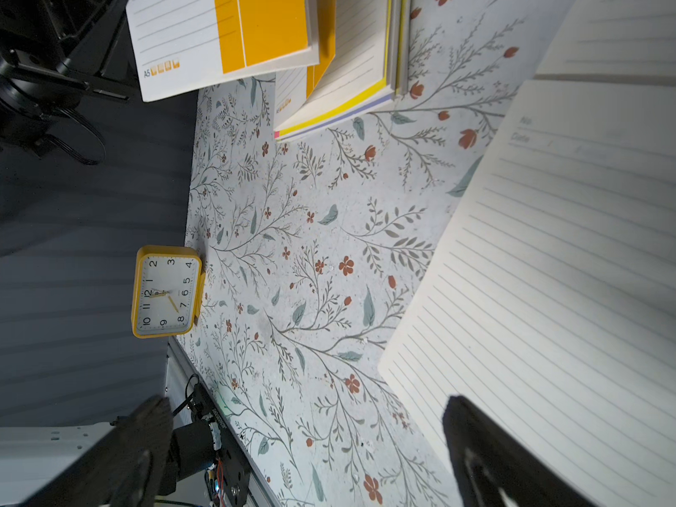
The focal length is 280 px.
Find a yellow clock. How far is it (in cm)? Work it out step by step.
Position in the image: (169, 275)
Edge pixels: (164, 336), (172, 246)
Size in pixels = √((172 − 164)² + (336 − 246)²) = 90 px
True size ≈ 15.4 cm
Depth = focal length × true size / size in pixels = 280 × 15.4 / 90 = 47.9 cm
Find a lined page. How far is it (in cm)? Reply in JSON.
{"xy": [566, 319], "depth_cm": 14.5}
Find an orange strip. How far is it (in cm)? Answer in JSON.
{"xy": [228, 22], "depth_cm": 17.4}
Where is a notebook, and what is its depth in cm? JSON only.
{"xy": [203, 43], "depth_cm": 18.3}
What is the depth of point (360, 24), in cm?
21.4
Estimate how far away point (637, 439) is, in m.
0.126
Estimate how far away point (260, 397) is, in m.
0.362
